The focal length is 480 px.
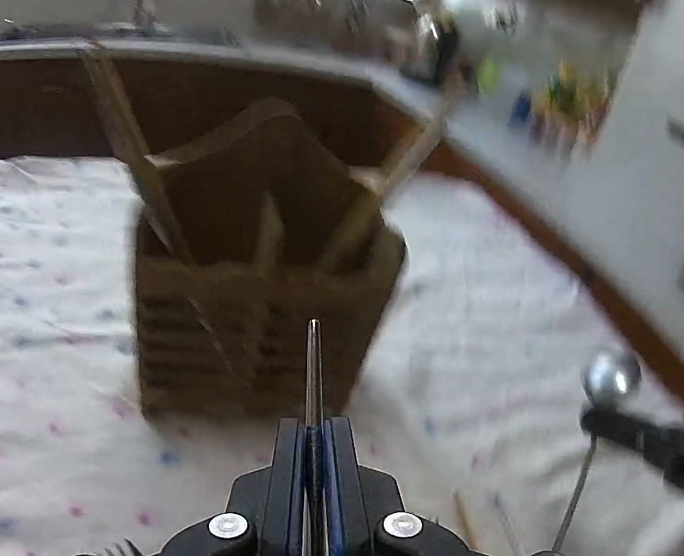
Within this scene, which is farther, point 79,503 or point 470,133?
point 470,133

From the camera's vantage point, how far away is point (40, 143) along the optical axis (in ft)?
3.50

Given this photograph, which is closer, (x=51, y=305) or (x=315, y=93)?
(x=51, y=305)

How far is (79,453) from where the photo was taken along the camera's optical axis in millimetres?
234

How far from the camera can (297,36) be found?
1511 mm

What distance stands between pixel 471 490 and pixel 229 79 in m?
1.18

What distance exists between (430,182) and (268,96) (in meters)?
0.70

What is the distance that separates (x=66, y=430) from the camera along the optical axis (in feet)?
0.80

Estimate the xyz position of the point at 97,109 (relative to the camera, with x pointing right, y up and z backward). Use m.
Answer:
(-0.633, 0.454, -1.088)

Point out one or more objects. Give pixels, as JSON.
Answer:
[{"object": "steel chopstick", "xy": [315, 370]}]

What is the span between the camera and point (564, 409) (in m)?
0.38

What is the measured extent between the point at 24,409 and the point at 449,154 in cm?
91.7

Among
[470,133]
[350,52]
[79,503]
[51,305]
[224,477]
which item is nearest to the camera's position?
[79,503]

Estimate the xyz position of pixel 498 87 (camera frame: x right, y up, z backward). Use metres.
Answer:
(0.456, 0.552, -1.261)

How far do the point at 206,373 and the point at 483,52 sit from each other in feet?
5.79

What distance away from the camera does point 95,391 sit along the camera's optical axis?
27.4 centimetres

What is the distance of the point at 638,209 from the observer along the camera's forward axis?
2.866ft

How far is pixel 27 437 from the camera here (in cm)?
22.8
